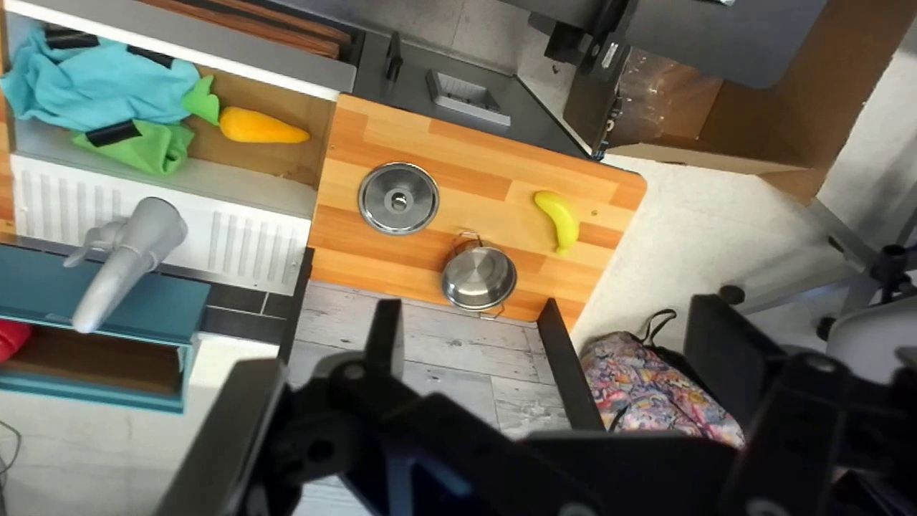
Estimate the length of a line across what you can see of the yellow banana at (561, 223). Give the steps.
Actual size ≈ 8.4 cm
Edge pixels: (547, 190), (572, 248)
Size in pixels = √((572 - 547)² + (248 - 190)²) = 63 px
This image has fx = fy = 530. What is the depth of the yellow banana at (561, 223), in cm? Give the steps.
Depth = focal length · actual size / size in pixels = 530 · 8.4 / 63 = 70.7 cm
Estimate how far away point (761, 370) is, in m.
0.126
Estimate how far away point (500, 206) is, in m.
0.657
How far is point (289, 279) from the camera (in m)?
0.702
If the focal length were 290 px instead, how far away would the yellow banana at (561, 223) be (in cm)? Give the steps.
Depth = focal length · actual size / size in pixels = 290 · 8.4 / 63 = 38.7 cm
